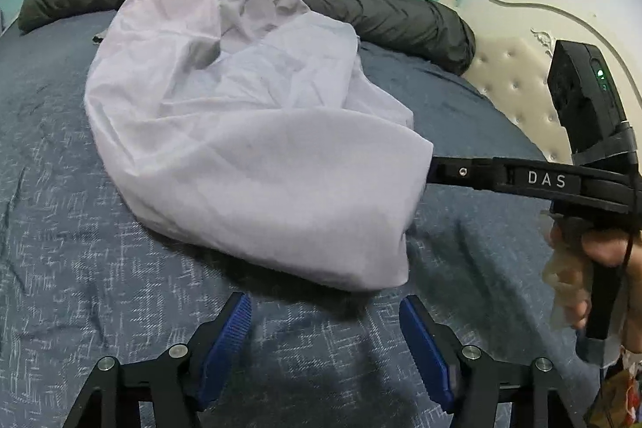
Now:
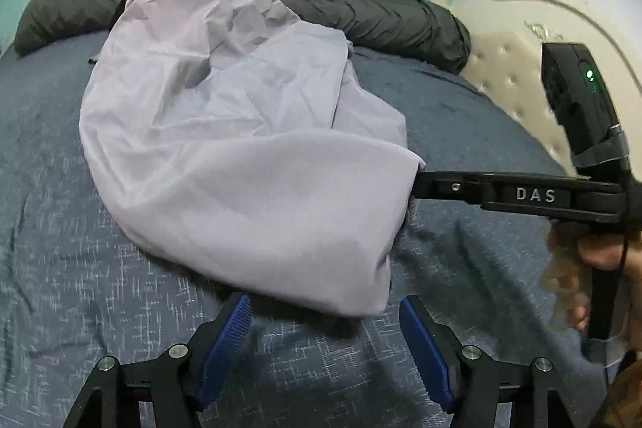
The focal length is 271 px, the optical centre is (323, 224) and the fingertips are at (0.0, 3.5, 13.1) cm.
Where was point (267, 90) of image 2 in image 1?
[277, 77]
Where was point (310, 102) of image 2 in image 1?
[320, 92]
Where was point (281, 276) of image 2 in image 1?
[304, 248]
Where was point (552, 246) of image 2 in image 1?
[554, 242]
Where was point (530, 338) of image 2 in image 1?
[526, 338]
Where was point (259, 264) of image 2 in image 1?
[281, 235]
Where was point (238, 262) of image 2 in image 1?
[259, 233]
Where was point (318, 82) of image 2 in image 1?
[328, 73]
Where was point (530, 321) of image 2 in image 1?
[525, 321]
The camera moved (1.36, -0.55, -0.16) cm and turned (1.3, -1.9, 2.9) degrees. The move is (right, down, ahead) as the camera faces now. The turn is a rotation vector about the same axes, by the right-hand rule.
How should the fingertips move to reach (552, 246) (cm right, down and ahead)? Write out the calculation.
Match in image 1: (554, 242)
Lens distortion: too large to triangulate
Depth ≈ 12.3 cm
Right of the camera ≈ 14.2 cm
Down from the camera ≈ 1.4 cm
From the fingertips = (right, down, depth) − fingertips = (14.2, 1.4, 12.3) − (0.0, 3.5, 13.1) = (14.2, -2.1, -0.8) cm
Between the fingers? no
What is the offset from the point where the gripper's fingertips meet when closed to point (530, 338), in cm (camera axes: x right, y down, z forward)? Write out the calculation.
Match in image 1: (526, 338)
Lens distortion: too large to triangulate
Depth ≈ 20.7 cm
Right of the camera ≈ 22.2 cm
Down from the camera ≈ 12.3 cm
From the fingertips = (right, down, depth) − fingertips = (22.2, 12.3, 20.7) − (0.0, 3.5, 13.1) = (22.2, 8.8, 7.6) cm
Between the fingers? no
